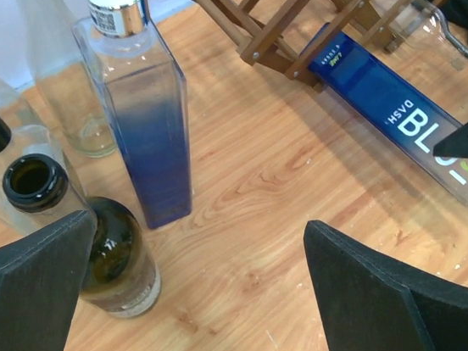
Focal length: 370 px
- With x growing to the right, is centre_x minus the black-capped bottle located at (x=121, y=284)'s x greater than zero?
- Yes.
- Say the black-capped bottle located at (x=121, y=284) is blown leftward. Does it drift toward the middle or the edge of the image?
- The edge.
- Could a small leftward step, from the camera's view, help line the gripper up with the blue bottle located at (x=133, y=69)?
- Yes.
